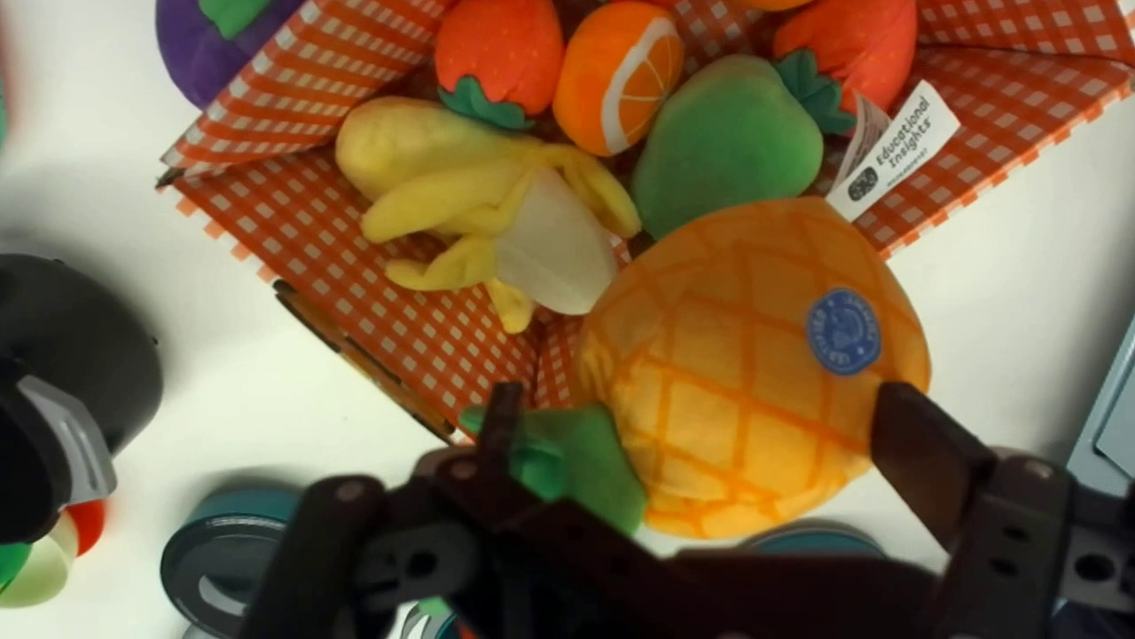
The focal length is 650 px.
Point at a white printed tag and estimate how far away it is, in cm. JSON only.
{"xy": [924, 127], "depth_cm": 21.9}
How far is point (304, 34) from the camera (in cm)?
19.3
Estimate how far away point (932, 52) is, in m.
0.255
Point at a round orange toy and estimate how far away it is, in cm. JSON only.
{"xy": [624, 54], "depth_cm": 23.2}
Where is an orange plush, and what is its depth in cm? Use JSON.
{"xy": [498, 54], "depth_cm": 23.6}
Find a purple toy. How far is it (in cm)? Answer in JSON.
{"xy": [215, 32], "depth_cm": 22.7}
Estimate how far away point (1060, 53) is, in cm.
21.6
